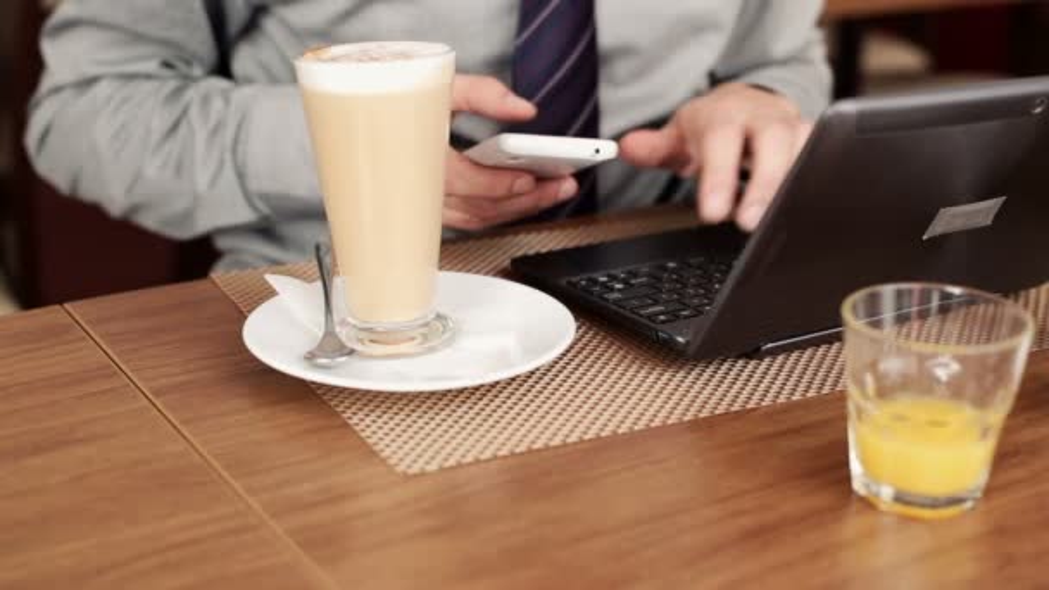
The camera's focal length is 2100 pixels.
End to end, the drinking glass seen at (x=382, y=183) spans about 15.5 centimetres.
End to end, the white saucer spans about 16.4 centimetres.
The width of the drinking glass seen at (x=382, y=183) is 6.1 centimetres.
